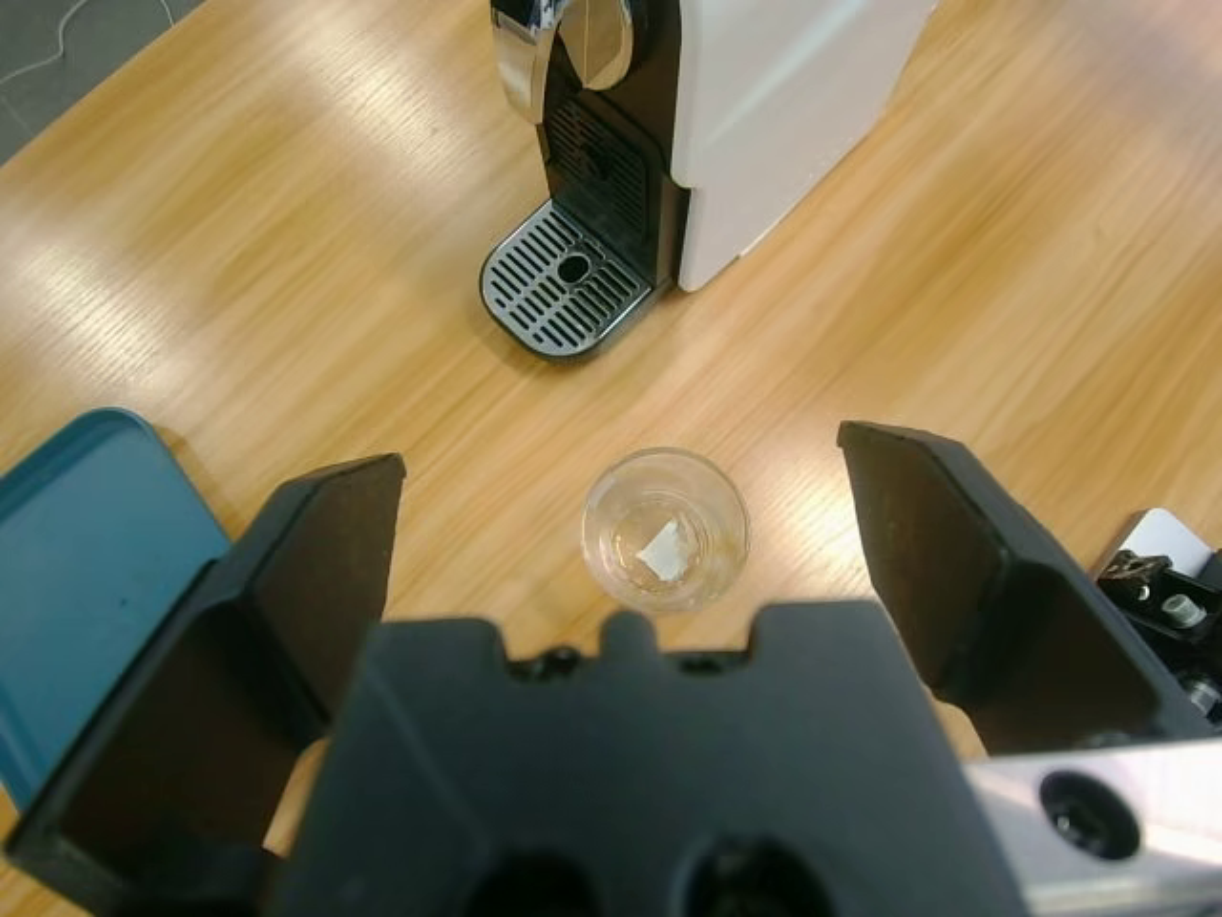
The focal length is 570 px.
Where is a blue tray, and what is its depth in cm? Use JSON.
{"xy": [107, 530], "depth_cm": 32.2}
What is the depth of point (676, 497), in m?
0.320
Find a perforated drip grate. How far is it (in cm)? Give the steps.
Location: (558, 291)
Edges: (508, 238), (605, 335)
Size in pixels = √((605 - 508)² + (335 - 238)²) = 137 px
Real size ≈ 8.2 cm
Distance from the camera = focal length · real size / size in pixels = 570 · 8.2 / 137 = 34.1 cm
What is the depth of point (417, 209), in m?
0.361
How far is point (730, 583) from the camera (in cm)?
31.5
